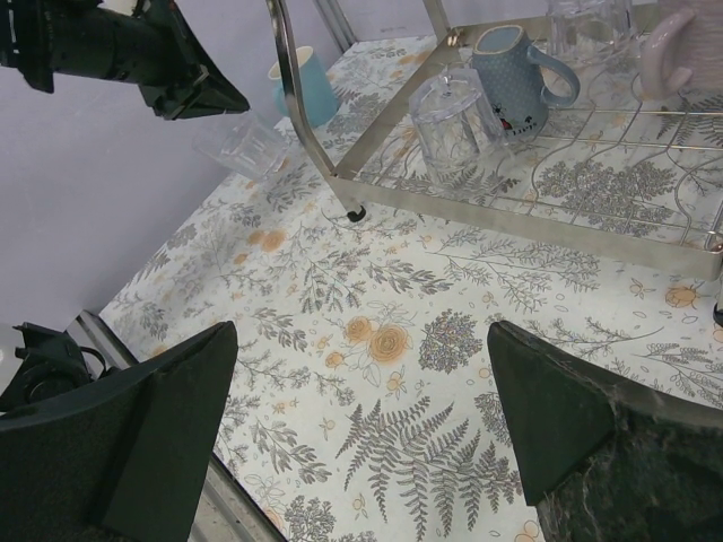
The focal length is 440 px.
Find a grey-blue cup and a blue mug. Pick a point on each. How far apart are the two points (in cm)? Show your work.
Grey-blue cup: at (505, 59), depth ≈ 38.5 cm
Blue mug: at (320, 98), depth ≈ 70.9 cm
Offset across the image ≈ 21.7 cm
Depth offset = 70.9 − 38.5 = 32.4 cm
Straight-line distance = √(offset across the image² + depth offset²) = √(21.7² + 32.4²) = 39.0 cm
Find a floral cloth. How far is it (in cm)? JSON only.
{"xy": [363, 431], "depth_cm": 37.7}
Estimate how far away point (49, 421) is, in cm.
6.7
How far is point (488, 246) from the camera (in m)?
0.435
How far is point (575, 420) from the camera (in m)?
0.089
